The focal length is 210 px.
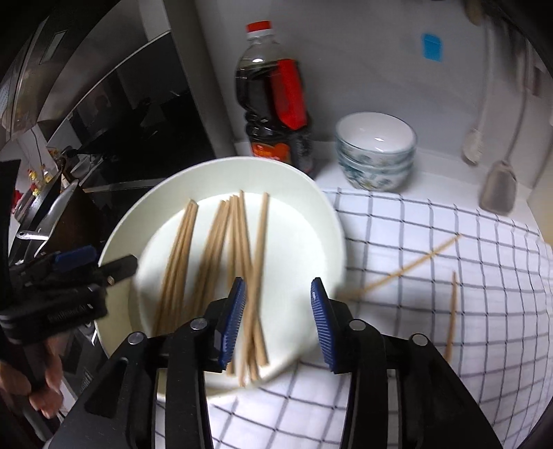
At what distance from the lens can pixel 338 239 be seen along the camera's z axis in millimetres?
170

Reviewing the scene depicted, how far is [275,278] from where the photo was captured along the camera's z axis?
22.2 cm

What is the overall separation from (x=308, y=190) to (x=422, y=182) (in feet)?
0.81

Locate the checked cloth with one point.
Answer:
[477, 358]

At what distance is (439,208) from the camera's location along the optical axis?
0.24 metres

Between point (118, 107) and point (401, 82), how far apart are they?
0.53m

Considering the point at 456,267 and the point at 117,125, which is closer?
the point at 456,267

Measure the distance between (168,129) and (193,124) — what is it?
0.199 feet

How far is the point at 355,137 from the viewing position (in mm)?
257

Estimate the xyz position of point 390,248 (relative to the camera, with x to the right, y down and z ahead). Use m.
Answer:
(0.142, 0.017, 0.241)

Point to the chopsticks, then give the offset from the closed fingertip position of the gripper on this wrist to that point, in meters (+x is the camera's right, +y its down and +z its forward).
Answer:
[214, 238], offset (-0.082, -0.032, 0.136)

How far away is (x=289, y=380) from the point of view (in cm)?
17.3

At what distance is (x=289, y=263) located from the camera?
23.0 centimetres

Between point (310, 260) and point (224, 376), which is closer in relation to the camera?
point (224, 376)

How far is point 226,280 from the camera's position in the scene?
0.748 ft

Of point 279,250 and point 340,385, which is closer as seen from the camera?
point 340,385

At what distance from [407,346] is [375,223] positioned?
0.22 m

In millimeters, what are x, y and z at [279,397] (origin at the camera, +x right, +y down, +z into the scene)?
(2, 158, 163)

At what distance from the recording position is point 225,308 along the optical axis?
0.09 meters
